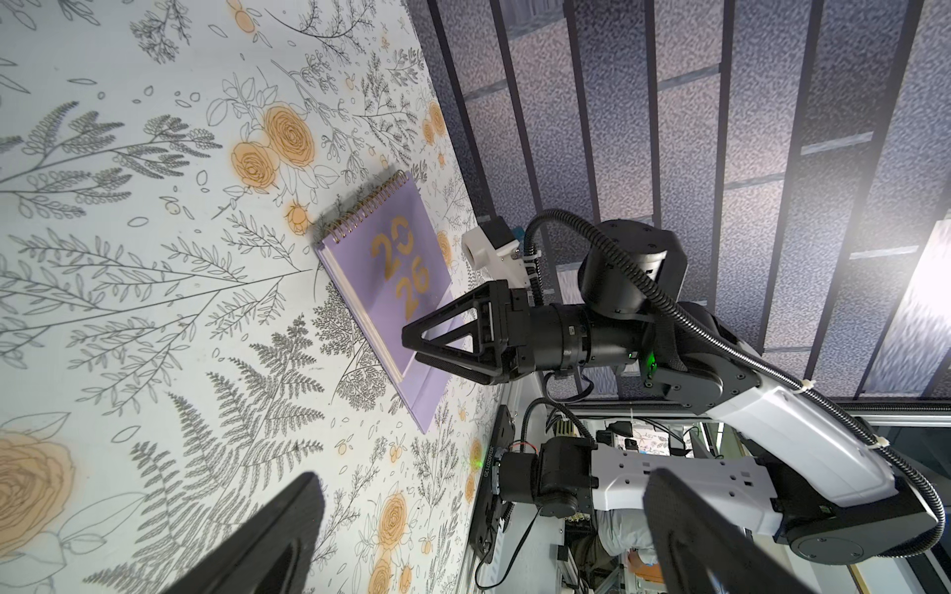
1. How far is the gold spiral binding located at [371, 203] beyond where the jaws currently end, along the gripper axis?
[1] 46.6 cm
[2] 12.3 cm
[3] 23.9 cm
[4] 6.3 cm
[3]
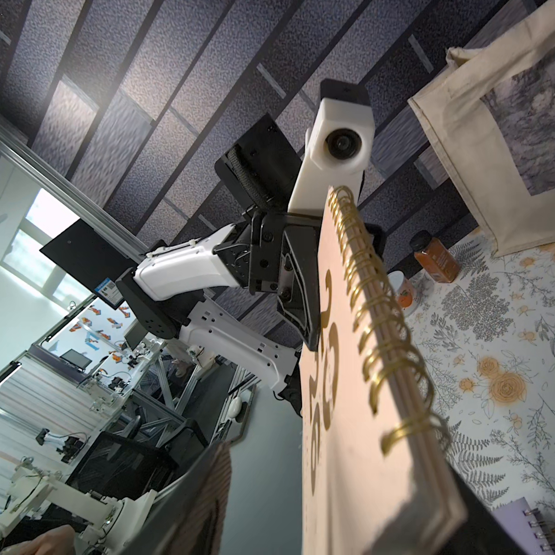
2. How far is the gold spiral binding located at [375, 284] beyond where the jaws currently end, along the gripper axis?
2.1 cm
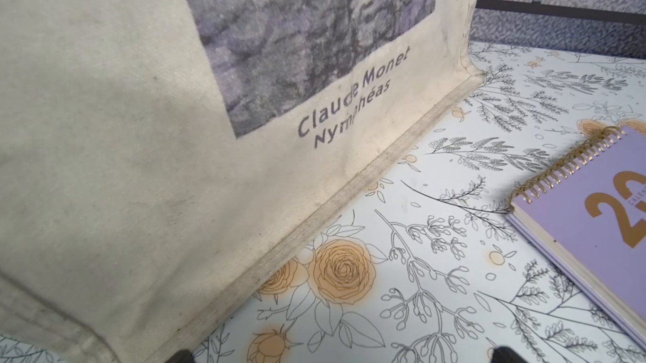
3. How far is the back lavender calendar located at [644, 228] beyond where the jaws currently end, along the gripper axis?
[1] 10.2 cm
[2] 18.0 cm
[1]
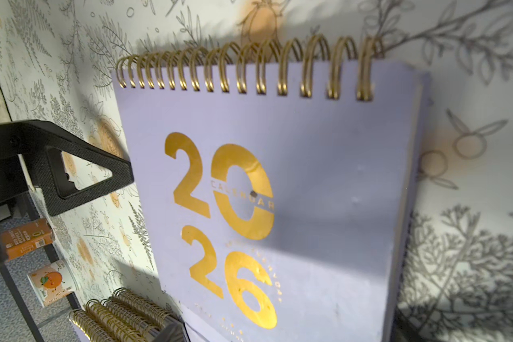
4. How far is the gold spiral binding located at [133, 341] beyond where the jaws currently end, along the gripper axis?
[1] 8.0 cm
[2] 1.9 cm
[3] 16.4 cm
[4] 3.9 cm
[1]
